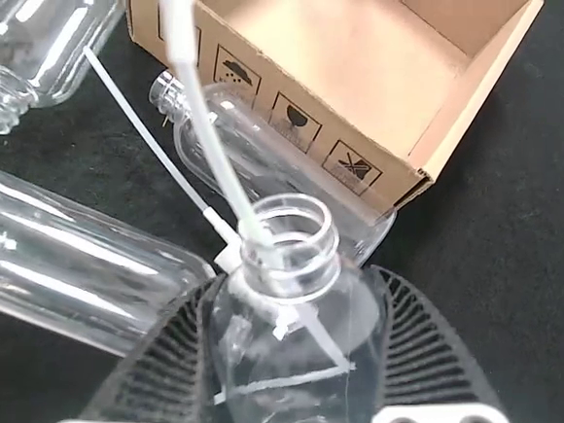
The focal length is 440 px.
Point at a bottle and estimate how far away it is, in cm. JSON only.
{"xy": [297, 321], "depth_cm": 11.2}
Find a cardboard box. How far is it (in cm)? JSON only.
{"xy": [374, 85], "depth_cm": 25.1}
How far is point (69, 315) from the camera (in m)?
0.163
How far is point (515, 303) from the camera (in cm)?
22.6
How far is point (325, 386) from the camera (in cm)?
11.2
